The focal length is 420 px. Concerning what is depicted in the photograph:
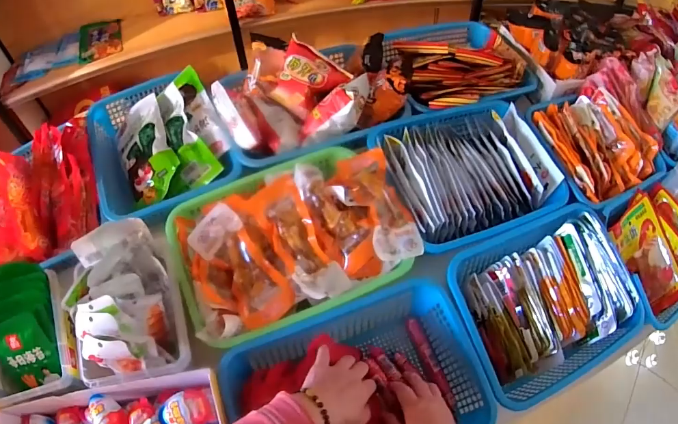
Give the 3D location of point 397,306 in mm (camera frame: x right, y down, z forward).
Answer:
(88, 136, 605)

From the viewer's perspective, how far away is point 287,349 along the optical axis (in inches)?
22.11

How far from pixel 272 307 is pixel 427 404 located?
0.24 metres

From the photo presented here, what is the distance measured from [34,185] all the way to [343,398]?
626mm

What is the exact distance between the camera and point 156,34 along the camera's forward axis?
137.2 centimetres

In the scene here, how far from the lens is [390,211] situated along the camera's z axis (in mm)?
615

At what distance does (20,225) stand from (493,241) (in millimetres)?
784

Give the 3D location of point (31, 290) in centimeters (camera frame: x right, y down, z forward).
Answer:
(-42.5, 11.2, 47.0)

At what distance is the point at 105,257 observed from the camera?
0.51 meters

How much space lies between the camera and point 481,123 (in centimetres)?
75.8

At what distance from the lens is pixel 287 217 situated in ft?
1.97

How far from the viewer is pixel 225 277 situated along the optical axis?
58.5 centimetres

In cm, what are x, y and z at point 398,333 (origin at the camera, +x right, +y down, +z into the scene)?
(9.6, 18.2, 62.2)

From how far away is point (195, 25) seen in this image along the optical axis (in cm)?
138.3

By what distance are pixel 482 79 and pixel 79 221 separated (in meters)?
0.81

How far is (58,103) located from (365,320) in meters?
1.79

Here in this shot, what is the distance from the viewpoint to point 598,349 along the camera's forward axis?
558 mm
